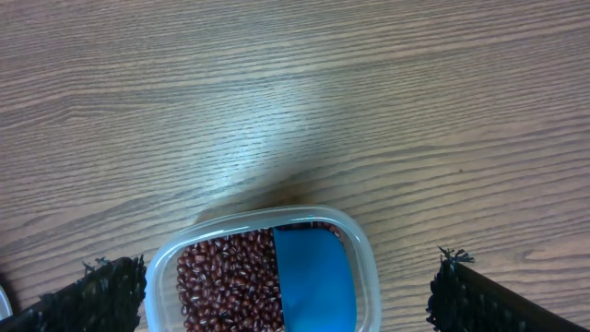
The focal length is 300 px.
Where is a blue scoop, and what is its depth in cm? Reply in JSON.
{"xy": [318, 299], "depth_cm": 18.7}
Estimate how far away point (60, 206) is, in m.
0.266
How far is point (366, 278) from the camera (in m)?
0.210
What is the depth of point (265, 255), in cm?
24.1
